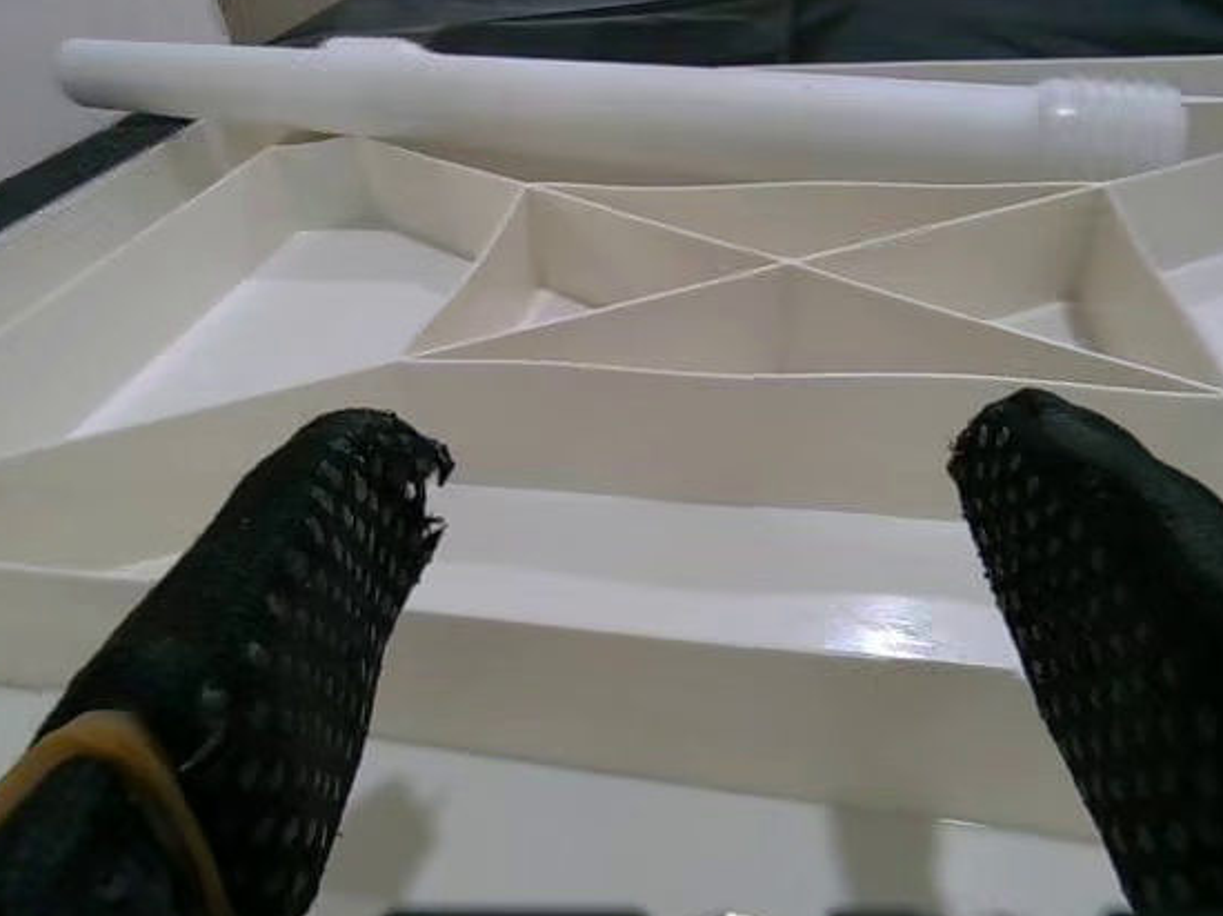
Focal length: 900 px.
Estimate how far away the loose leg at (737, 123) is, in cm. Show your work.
Actual span ~ 40.2 cm
Opposite edges: (63, 86), (1187, 148)
Apparent span = sqrt((1187 - 63)**2 + (148 - 86)**2) = 1126 px
Distance = focal length * actual span / apparent span = 900 * 40.2 / 1126 = 32.1 cm
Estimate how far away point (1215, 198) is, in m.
0.256
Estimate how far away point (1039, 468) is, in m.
0.085
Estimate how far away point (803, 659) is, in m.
0.124
